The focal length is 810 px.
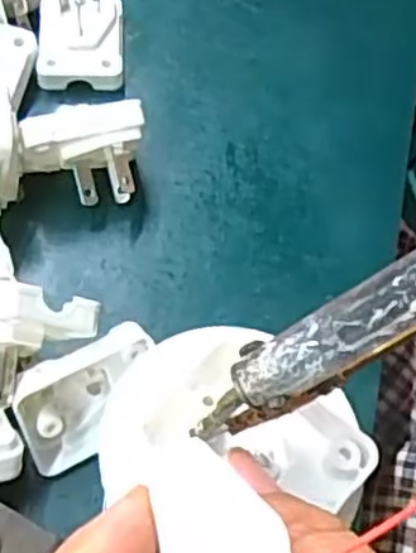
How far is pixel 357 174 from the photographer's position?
0.34m

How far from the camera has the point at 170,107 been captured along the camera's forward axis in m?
0.35

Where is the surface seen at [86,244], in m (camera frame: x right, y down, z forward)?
(-0.047, -0.012, 0.311)

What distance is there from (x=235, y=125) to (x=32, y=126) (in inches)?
3.72

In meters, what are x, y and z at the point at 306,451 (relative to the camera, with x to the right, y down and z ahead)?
(0.024, 0.043, 0.206)

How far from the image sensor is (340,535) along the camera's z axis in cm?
16.4

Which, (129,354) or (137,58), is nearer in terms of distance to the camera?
(129,354)

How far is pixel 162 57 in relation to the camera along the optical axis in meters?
0.36

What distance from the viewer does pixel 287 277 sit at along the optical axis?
312 millimetres

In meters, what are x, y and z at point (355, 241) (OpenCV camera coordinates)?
(0.057, -0.014, 0.321)

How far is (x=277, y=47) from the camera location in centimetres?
36.8

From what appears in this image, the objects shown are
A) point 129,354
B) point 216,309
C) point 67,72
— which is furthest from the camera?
point 67,72

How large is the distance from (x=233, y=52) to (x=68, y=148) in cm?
10.5

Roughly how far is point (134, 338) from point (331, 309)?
0.10 m

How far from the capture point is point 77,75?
0.34 meters

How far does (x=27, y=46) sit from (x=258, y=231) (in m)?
0.13

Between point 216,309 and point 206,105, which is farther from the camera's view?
point 206,105

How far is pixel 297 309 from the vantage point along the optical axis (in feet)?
1.00

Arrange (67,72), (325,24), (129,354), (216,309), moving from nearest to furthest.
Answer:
(129,354) → (216,309) → (67,72) → (325,24)

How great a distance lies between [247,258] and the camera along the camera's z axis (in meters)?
0.31

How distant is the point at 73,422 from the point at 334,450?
0.337 ft

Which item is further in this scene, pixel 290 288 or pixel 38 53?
pixel 38 53

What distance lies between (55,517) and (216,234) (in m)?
0.12
